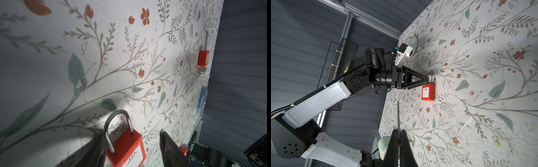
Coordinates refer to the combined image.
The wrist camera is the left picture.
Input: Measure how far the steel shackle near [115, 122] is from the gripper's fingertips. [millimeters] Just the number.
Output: 24
